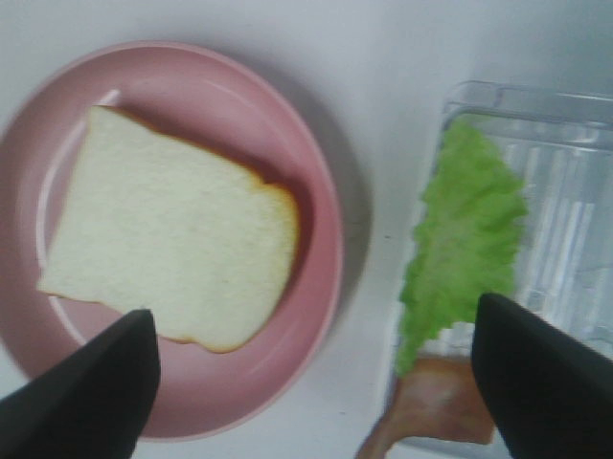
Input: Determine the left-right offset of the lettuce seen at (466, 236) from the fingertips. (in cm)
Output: Right by 8 cm
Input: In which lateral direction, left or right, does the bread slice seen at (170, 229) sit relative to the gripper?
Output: Left
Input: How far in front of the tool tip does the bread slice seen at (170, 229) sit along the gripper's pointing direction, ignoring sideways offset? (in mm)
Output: 126 mm
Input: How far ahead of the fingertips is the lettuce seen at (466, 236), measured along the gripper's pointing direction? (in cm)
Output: 12 cm
